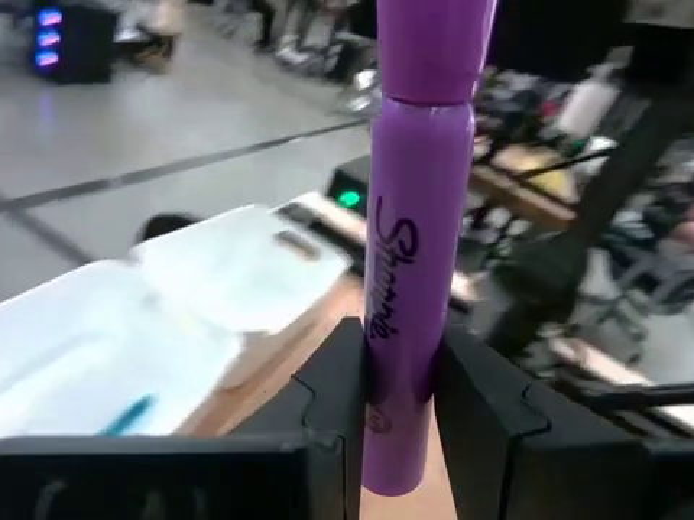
[request] How far back from the lens is pixel (78, 101)? Answer in a sentence.
[reply] Relative to the camera, pixel (78, 101) sits at a depth of 286.5cm.
[request] Give the depth of pixel (378, 220) relative to the camera. Answer in a sentence.
[reply] The distance from the camera to pixel (378, 220) is 8.2cm.
[request] Report the depth value at pixel (687, 396). Answer in a sentence.
[reply] In this image, the depth of pixel (687, 396) is roughly 55.4cm.
[request] Depth to pixel (642, 48), please. Answer in a sentence.
[reply] The camera is separated from pixel (642, 48) by 20.4cm.
